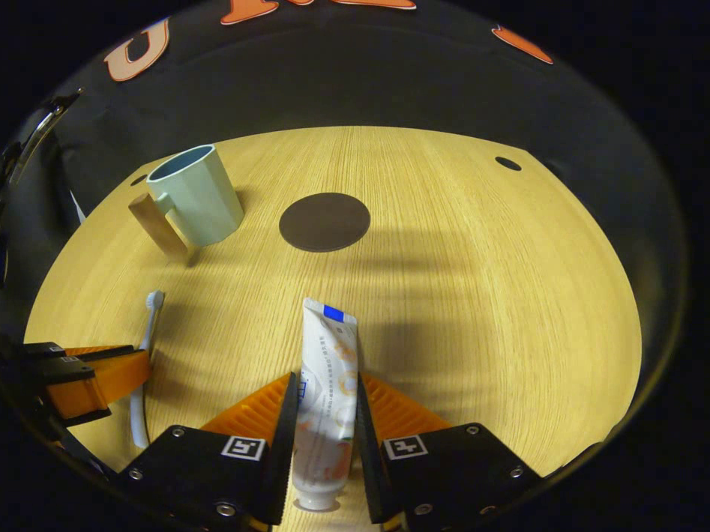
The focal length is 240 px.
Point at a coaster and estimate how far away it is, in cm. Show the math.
Location: (324, 222)
Opposite edges: (279, 222), (370, 222)
Size in pixels = 370 − 279 = 91 px
True size ≈ 9.1 cm
Depth = focal length × true size / size in pixels = 240 × 9.1 / 91 = 24.0 cm
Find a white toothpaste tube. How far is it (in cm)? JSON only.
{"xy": [328, 366], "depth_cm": 12.6}
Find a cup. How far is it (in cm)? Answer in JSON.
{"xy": [193, 193], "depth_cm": 17.9}
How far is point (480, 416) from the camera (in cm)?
11.0
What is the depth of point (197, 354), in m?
0.162
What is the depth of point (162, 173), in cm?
18.5
